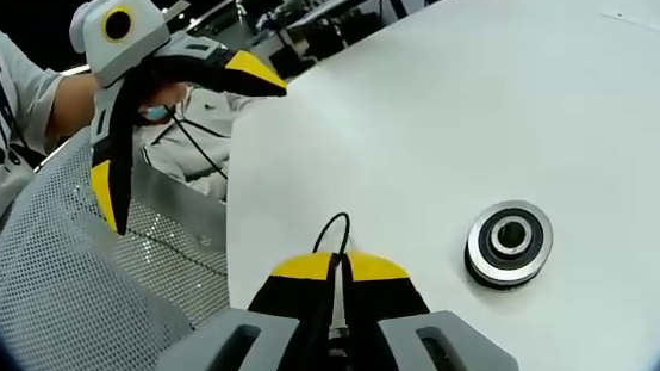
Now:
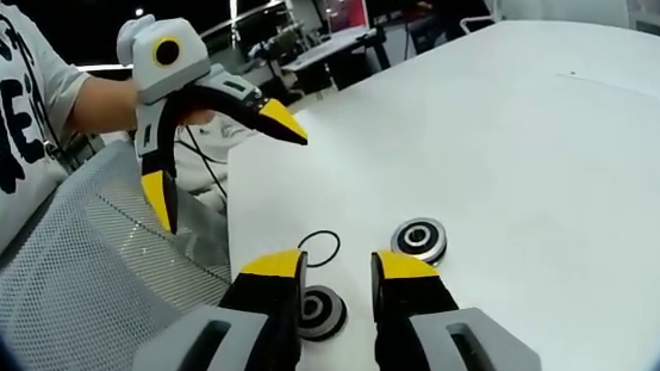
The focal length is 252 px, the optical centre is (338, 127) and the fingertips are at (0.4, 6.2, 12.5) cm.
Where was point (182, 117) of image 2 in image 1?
[149, 96]
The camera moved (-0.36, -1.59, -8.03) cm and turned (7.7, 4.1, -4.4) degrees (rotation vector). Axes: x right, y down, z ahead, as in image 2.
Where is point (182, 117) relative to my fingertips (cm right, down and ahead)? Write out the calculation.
Match in image 1: (149, 96)
Lens distortion: too large to triangulate
Estimated depth ≈ 22.6 cm
Right of the camera ≈ -16.1 cm
Down from the camera ≈ -1.0 cm
From the fingertips = (right, down, depth) − fingertips = (-16.1, -1.0, 22.6) − (0.4, 6.2, 12.5) = (-16.5, -7.2, 10.1) cm
Would the fingertips close on that exact spot? no
